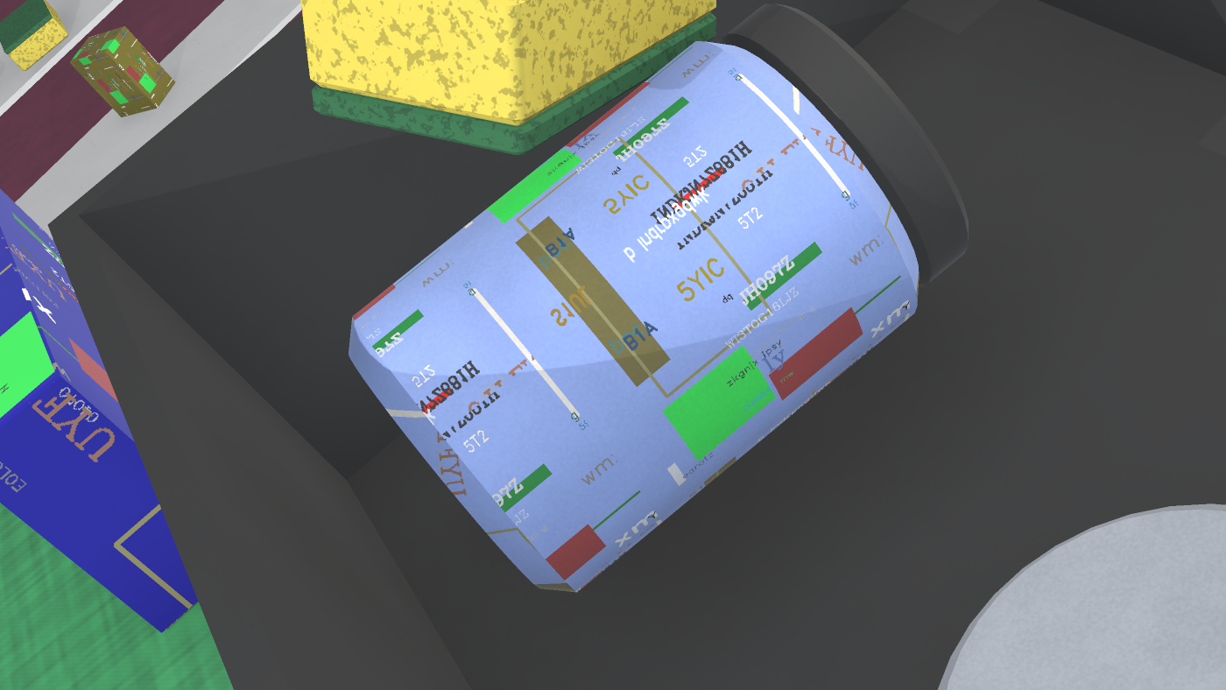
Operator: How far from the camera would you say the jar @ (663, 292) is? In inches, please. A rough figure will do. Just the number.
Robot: 14
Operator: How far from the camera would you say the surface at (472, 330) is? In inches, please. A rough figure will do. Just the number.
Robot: 14
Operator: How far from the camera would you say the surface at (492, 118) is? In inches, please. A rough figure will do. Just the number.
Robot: 13
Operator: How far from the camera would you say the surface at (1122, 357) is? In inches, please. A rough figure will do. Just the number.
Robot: 15
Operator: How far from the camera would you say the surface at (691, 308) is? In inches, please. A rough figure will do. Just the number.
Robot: 14
